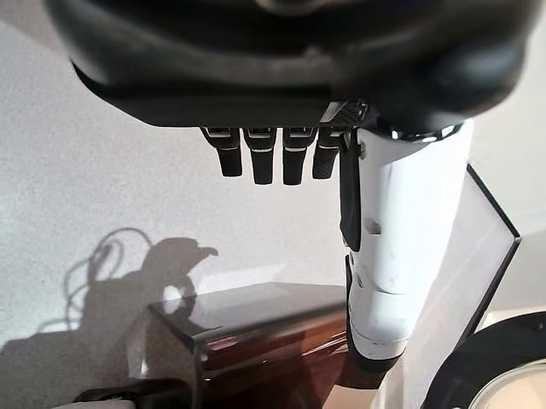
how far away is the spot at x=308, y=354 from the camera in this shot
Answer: 0.254 m.
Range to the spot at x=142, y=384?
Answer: 0.462 m.
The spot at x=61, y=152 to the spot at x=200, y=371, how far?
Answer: 0.544 m.
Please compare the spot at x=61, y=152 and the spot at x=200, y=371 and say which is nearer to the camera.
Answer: The spot at x=200, y=371.
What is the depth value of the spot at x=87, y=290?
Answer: 0.475 m.
